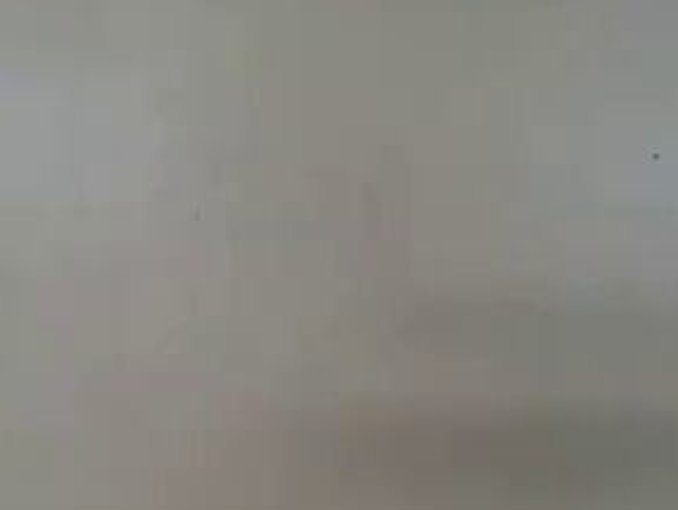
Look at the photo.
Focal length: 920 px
- Compute the depth of point (430, 126) in camera coordinates. Use metres. Answer in JSON.
- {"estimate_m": 0.605}
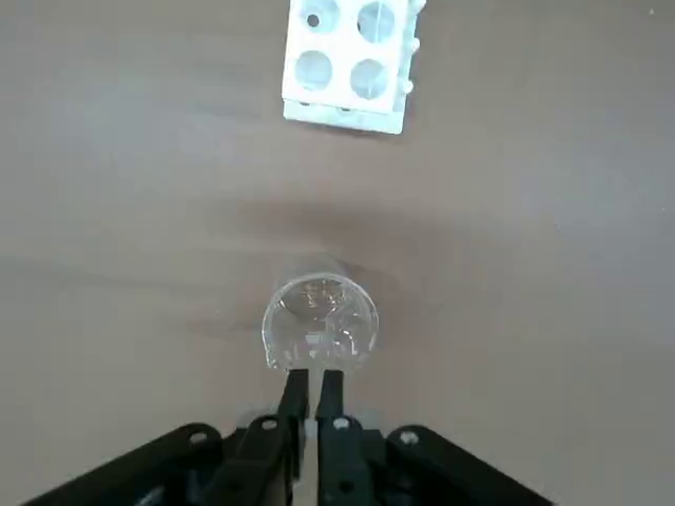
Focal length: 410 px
- Compute the depth of point (497, 352) in camera coordinates. Use metres. Answer in JSON.
- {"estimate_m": 0.408}
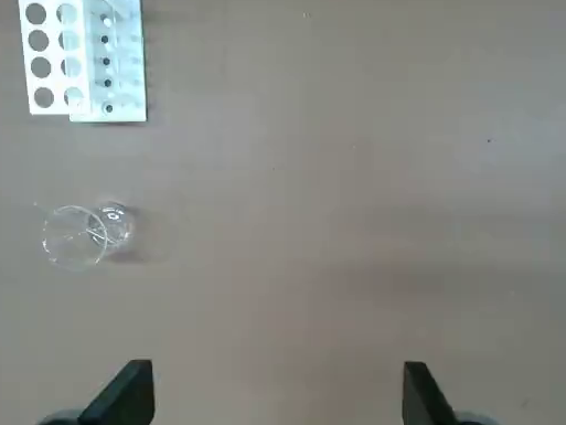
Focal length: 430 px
- Compute the depth of point (98, 327) in camera coordinates. Use metres. Answer in JSON.
- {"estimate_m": 0.626}
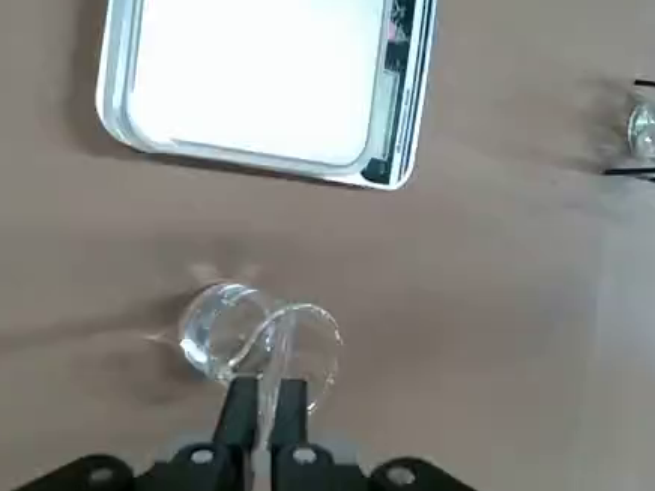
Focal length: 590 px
- Compute the depth of point (314, 26) in camera coordinates. Use metres. Answer in JSON.
- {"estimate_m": 0.296}
